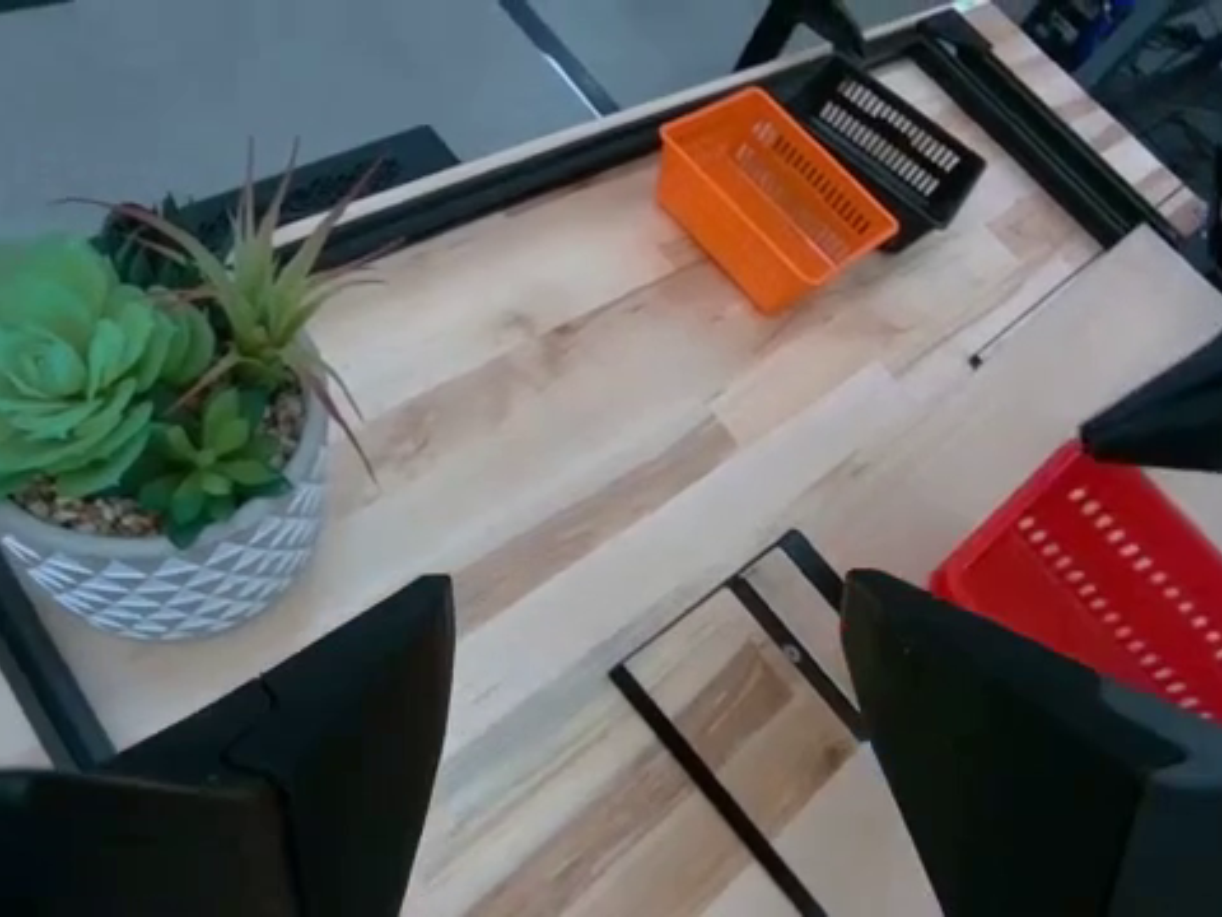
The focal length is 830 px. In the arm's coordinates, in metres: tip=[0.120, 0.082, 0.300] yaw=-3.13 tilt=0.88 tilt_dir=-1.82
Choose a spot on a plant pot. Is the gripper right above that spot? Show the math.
Plant pot: at (161, 546)
Going straight down, the gripper lands at: (392, 823)
Offset right in the image ≈ -0.099 m
Offset up in the image ≈ 0.076 m
Image right, in the arm's axes = (cos(yaw), sin(yaw)) = (cos(-3.13), sin(-3.13)) = (-1.000, -0.012)
Image up, in the arm's axes = (-sin(yaw), cos(yaw)) = (0.012, -1.000)
Move = offset right × image right + offset up × image up = -0.099 × (-1.000, -0.012) + 0.076 × (0.012, -1.000) = (0.100, -0.075) m
Goal = tip + move = (0.120, 0.082) + (0.100, -0.075) = (0.220, 0.007) m
Distance to move = √(0.100² + (-0.075)²) = 0.125 m
Lined up (within 0.02 m)? 0.125 ≥ 0.02, so no
